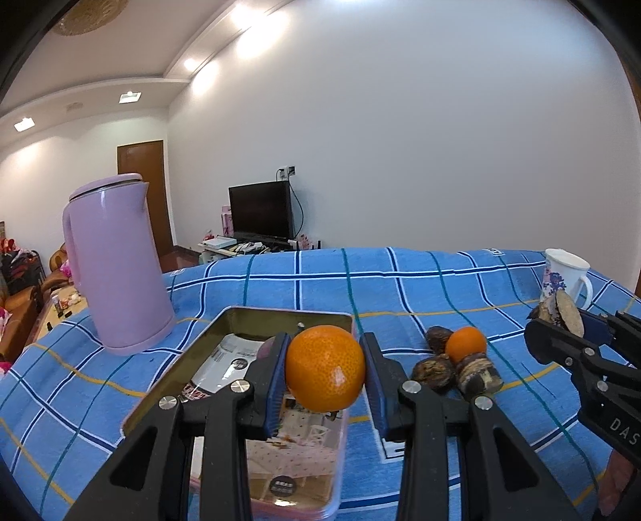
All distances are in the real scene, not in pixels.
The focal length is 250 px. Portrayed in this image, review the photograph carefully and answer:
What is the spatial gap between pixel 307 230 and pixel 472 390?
69.70 inches

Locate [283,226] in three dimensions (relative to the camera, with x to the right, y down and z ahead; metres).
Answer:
(-0.299, -0.376, 1.815)

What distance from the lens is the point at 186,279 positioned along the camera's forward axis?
0.385m

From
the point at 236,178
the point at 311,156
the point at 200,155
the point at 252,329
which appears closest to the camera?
the point at 252,329

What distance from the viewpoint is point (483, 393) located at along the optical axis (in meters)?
0.156

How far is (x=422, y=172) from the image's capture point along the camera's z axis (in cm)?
121.1

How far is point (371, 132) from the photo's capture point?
1.307m

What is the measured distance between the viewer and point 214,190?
2541 mm

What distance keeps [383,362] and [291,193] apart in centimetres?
187.9

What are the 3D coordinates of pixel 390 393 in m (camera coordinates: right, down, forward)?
(0.023, 0.040, 0.075)

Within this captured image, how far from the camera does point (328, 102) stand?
4.573ft

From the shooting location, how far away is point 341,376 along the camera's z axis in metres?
0.090

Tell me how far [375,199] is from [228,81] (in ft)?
7.118

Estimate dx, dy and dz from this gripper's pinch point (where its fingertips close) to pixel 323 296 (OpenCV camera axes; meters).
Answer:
(0.001, -0.006, 0.225)

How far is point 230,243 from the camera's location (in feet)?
7.080

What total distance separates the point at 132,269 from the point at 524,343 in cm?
50.7

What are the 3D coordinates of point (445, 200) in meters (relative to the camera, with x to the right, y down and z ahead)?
(0.666, -0.415, 1.183)

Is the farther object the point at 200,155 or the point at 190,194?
the point at 190,194

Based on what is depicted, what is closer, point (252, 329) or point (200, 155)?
point (252, 329)

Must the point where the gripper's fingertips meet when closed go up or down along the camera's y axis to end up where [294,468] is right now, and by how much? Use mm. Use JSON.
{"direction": "down", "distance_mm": 102}

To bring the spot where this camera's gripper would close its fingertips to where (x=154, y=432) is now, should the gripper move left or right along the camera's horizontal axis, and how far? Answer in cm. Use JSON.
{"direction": "left", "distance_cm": 5.1}

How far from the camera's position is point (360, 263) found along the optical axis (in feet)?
1.283

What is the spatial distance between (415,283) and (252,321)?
0.249 m

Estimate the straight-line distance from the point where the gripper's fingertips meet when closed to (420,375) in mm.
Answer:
123

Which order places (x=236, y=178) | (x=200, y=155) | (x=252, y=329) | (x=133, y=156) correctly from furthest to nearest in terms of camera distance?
1. (x=133, y=156)
2. (x=200, y=155)
3. (x=236, y=178)
4. (x=252, y=329)

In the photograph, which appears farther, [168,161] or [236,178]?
[168,161]
